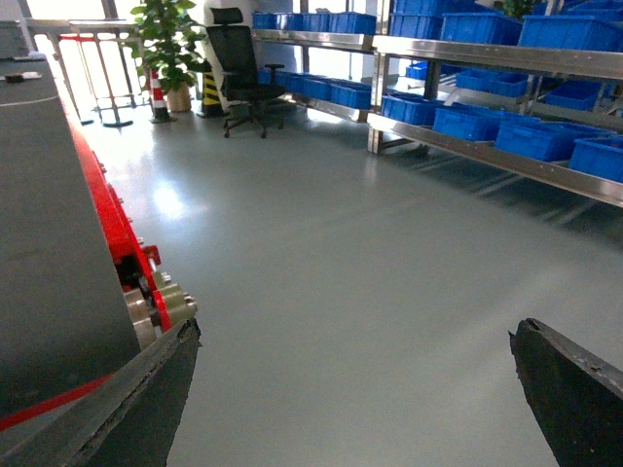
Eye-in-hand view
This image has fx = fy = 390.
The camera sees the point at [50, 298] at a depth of 45.8 centimeters.
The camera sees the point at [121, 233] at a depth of 58.3 centimeters.
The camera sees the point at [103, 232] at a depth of 58.6 centimeters.
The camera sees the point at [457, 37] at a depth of 232.2 centimeters.
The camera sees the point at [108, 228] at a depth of 59.9 centimeters.
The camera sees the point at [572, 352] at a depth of 9.0 centimeters.
